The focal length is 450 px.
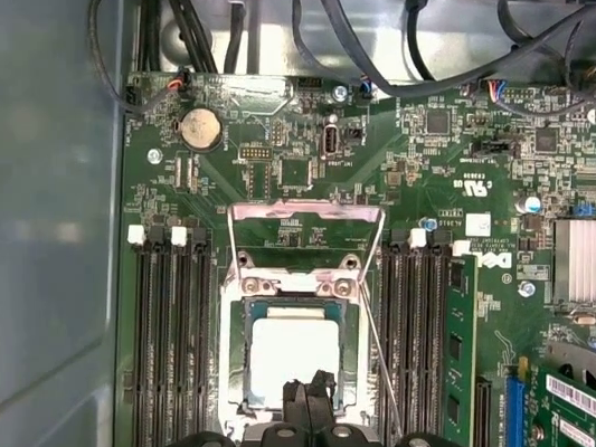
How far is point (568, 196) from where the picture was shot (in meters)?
0.240

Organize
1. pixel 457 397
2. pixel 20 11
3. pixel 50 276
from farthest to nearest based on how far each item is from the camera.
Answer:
pixel 457 397 > pixel 50 276 > pixel 20 11

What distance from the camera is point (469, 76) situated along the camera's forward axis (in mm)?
227

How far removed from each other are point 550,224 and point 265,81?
0.554ft

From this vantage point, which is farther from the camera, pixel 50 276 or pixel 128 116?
pixel 128 116

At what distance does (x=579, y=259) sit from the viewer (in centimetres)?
22.9

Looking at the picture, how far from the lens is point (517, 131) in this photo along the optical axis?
23.9cm

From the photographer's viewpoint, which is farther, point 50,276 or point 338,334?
point 338,334

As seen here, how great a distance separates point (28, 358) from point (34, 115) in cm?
8.2

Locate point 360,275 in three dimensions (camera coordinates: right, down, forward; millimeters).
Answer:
(32, 26, 227)

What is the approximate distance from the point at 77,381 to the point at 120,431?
2.17 inches

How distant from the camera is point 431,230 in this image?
0.730ft

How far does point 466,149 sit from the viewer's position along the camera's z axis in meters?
0.237

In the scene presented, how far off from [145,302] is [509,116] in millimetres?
213

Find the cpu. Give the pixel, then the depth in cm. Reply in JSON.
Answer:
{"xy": [292, 358], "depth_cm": 22.1}

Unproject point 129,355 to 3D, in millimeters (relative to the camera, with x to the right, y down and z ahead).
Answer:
(-87, 68, 225)

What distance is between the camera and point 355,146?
9.18 inches

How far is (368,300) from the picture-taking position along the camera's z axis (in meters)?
0.231
